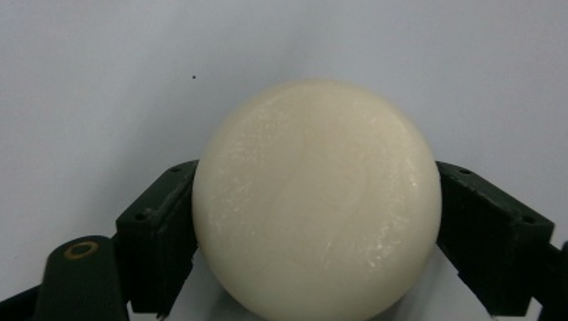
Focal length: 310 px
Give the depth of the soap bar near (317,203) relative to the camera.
6.7 centimetres.
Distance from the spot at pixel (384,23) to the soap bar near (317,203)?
9.7 centimetres.
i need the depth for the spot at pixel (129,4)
13.3 centimetres.
